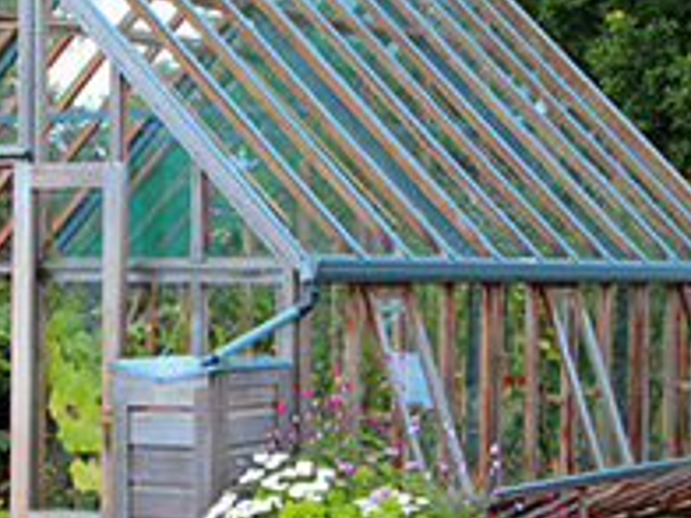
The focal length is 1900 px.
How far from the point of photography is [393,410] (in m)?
7.82

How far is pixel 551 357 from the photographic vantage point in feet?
30.4

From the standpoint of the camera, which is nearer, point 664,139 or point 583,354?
point 583,354

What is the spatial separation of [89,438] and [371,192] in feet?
5.49

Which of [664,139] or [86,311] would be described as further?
[664,139]

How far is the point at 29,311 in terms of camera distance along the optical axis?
798 centimetres

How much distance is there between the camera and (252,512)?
672cm

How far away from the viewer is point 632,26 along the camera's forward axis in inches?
751

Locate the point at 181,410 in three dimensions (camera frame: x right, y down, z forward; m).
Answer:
(-0.61, 0.56, 7.01)

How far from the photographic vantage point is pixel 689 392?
34.9 ft

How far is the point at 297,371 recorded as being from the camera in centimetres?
751

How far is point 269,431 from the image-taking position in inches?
284

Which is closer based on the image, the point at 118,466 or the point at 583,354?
the point at 118,466

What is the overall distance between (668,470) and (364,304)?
1.86 meters

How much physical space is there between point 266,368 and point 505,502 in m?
1.20

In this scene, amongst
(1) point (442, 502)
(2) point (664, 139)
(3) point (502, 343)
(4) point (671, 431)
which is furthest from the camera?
(2) point (664, 139)

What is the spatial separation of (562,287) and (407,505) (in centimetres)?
281

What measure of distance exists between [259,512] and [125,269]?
143cm

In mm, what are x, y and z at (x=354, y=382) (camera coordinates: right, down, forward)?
(34, 494, 7583)

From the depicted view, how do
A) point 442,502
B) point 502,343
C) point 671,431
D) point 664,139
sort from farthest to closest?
point 664,139
point 671,431
point 502,343
point 442,502

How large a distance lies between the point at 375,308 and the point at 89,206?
1706 millimetres

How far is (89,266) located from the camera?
26.3ft

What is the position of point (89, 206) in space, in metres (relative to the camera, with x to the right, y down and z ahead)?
(-1.19, -0.25, 8.77)
